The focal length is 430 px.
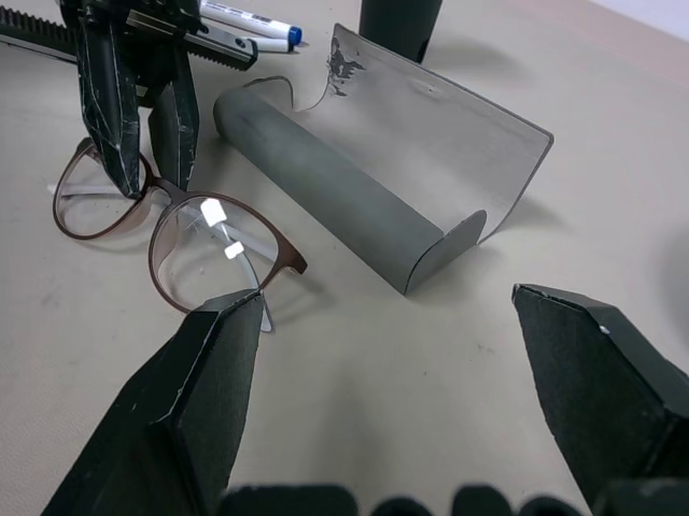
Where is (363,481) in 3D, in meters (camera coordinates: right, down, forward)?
(0.007, 0.068, 0.130)

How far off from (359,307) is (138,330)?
0.279 ft

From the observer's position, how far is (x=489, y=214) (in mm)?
215

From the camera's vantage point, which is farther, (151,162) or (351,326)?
(151,162)

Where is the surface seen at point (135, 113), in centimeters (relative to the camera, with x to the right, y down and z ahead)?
(-8.1, -5.7, 16.6)

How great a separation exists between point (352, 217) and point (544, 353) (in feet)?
0.376

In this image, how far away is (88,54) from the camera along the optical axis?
161 millimetres

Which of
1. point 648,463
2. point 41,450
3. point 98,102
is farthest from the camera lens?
point 98,102

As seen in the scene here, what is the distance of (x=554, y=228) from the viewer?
223 millimetres

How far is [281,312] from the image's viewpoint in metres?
0.170

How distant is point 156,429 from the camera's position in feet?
0.190

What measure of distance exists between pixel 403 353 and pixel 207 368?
0.108 metres

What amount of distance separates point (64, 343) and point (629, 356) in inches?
6.53

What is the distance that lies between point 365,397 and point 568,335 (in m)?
0.085

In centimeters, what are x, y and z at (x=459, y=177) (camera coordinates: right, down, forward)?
(6.2, -4.2, 22.4)

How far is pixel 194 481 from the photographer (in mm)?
63

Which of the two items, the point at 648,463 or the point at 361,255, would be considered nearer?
the point at 648,463

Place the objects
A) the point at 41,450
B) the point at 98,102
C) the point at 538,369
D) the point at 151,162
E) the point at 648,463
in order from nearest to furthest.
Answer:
the point at 648,463, the point at 538,369, the point at 41,450, the point at 98,102, the point at 151,162

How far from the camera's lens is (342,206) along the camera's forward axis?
19.3 cm

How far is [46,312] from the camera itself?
6.16 inches

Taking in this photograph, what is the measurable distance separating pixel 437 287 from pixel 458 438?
0.066 m

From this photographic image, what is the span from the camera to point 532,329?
3.70 inches

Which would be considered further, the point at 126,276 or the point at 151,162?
the point at 151,162
